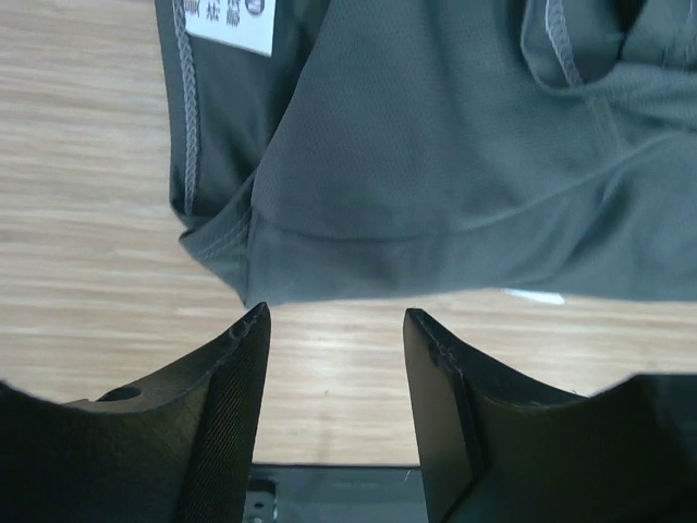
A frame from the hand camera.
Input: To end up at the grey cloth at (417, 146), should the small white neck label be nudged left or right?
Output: right
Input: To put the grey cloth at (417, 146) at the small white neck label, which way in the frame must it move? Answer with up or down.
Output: up
